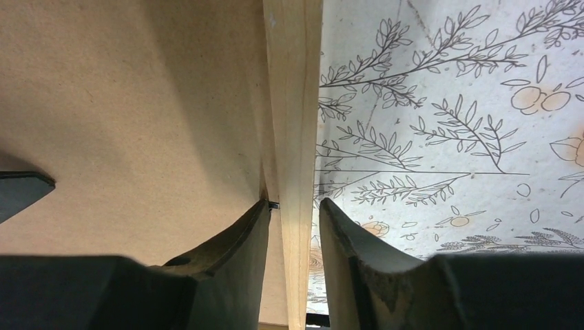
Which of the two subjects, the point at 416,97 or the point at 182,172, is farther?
the point at 182,172

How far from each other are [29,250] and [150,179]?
15.9 centimetres

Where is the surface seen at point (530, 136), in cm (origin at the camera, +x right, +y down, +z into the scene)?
(9.1, -1.2, 11.4)

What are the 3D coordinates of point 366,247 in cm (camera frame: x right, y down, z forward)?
(2.0, 2.3, 8.4)

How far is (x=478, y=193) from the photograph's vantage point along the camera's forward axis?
140 millimetres

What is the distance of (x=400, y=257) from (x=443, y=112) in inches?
2.44

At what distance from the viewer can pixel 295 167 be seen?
4.90 inches

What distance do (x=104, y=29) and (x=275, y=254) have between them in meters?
0.148

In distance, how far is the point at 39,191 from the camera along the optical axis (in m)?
0.150

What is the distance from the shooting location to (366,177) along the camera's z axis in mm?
139

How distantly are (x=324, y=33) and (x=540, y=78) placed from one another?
0.073 meters

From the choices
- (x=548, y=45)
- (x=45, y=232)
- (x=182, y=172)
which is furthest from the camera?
(x=45, y=232)

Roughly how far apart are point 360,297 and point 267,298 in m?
0.196

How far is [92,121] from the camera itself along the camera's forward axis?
0.118 meters

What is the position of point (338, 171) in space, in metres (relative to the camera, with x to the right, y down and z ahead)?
(0.020, 0.001, 0.137)

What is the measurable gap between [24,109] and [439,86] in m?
0.157

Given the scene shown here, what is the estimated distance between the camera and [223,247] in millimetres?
85

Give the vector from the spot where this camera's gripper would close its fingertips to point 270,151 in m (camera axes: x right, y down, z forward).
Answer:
(-0.009, -0.025, -0.025)

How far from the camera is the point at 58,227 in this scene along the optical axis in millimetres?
188

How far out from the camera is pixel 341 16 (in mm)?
88

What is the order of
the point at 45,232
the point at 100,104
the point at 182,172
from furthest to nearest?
the point at 45,232
the point at 182,172
the point at 100,104

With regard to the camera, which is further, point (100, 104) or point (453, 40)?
point (100, 104)

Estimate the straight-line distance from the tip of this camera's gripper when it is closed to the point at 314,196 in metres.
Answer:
0.012

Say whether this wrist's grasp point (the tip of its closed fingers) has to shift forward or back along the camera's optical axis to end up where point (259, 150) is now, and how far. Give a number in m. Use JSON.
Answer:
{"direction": "back", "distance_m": 0.026}

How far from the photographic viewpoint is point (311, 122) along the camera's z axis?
4.28 inches

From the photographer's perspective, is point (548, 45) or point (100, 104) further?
point (100, 104)

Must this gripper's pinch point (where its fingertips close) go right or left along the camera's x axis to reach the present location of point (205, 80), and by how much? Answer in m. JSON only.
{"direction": "left", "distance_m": 0.029}
